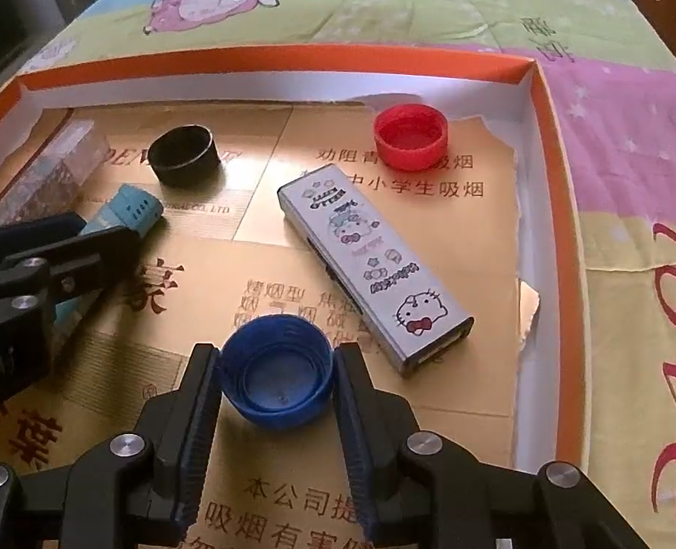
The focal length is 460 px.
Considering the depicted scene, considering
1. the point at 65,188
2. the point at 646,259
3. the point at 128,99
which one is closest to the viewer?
the point at 646,259

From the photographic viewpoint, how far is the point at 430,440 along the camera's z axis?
0.270 feet

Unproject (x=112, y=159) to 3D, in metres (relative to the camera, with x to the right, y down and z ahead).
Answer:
(-0.111, -0.056, 0.202)

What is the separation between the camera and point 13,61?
6.203ft

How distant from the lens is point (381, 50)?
0.179 metres

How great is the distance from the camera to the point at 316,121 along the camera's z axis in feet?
0.656

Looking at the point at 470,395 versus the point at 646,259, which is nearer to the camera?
the point at 470,395

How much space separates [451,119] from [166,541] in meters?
0.186

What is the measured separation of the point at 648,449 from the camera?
0.362 feet

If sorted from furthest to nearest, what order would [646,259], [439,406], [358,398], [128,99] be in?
1. [128,99]
2. [646,259]
3. [439,406]
4. [358,398]

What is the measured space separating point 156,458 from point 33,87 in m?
0.268

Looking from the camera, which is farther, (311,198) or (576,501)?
(311,198)

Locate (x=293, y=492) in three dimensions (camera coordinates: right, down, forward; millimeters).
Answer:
(-11, 60, 115)

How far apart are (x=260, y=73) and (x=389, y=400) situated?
0.165 meters

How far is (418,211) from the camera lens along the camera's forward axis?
0.165 m

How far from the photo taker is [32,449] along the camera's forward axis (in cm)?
12.3

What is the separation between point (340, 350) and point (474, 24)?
0.241 m

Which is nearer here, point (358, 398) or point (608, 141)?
point (358, 398)

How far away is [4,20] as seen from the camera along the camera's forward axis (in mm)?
1813

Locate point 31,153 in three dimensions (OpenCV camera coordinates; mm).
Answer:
(-178, -69, 218)

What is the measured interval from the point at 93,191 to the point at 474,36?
233mm

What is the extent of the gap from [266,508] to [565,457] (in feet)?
0.256

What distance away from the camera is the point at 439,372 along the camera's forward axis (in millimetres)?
132
